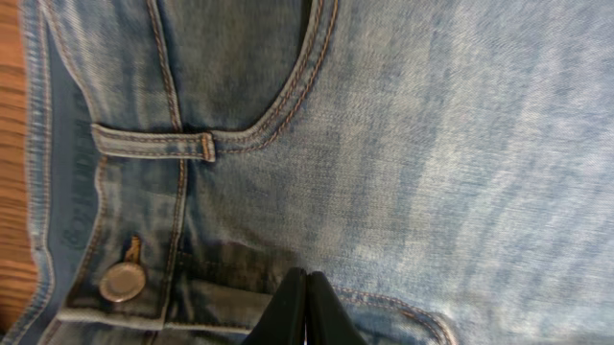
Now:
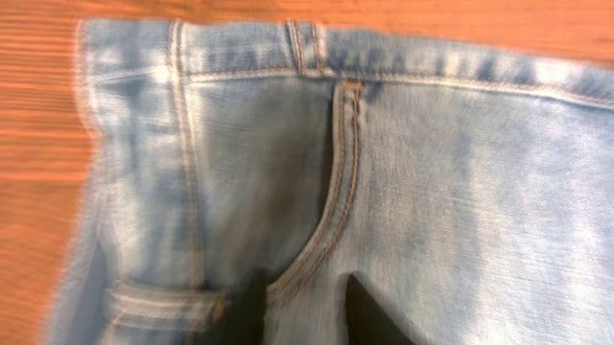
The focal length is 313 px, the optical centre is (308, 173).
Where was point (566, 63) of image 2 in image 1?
out of view
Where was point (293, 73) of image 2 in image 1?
out of view
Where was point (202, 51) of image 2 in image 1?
out of view
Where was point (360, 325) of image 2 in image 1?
on the gripper
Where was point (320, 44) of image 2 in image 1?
out of view
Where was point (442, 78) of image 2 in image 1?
out of view
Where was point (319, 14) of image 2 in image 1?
out of view
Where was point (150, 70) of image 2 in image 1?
out of view
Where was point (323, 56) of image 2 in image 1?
out of view
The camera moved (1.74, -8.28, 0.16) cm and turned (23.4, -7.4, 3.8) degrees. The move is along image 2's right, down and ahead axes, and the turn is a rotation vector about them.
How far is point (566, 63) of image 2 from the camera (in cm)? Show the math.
Same point in image 1: out of view, so can't triangulate
Depth ≈ 12.3 cm
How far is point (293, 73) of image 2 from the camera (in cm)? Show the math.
Same point in image 1: out of view, so can't triangulate
Depth ≈ 13.0 cm
